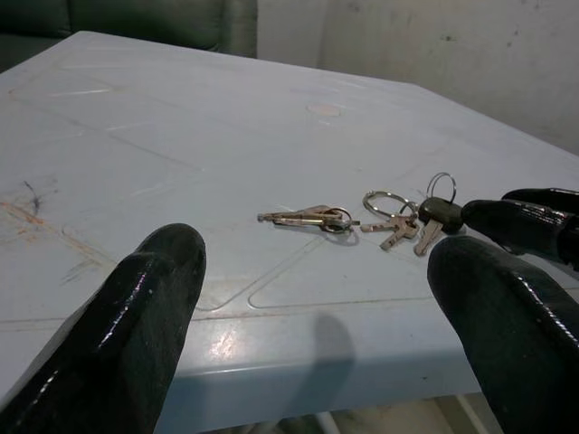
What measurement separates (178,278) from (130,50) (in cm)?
72.2

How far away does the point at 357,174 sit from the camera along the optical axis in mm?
349

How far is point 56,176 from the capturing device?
252 millimetres

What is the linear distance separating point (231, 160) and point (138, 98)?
19.0 cm

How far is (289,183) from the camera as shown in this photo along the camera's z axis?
30.7 cm

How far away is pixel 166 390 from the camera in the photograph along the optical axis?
79mm

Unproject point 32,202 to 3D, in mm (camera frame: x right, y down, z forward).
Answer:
(-160, -11, 223)

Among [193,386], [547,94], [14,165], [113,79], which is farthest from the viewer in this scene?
[547,94]

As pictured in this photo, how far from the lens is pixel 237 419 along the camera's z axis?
0.535 feet

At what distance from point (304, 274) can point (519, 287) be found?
5.79 inches

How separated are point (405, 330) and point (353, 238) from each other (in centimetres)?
7.9

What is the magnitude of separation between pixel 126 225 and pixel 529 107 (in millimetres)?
933

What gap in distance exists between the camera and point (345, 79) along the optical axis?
2.706 ft

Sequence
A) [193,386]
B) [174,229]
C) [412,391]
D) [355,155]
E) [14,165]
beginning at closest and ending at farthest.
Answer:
[174,229] → [193,386] → [412,391] → [14,165] → [355,155]

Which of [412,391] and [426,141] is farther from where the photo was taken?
[426,141]

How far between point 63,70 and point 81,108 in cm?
16.5

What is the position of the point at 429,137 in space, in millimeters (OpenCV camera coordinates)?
(188, -114, 514)

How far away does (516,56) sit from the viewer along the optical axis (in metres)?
0.855

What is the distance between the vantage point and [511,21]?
0.858 metres

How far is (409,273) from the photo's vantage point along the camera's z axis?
231 mm

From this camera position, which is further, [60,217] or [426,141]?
[426,141]

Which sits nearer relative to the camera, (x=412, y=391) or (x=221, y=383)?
(x=221, y=383)

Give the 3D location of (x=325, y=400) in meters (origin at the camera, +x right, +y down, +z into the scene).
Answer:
(0.015, 0.085, 0.174)
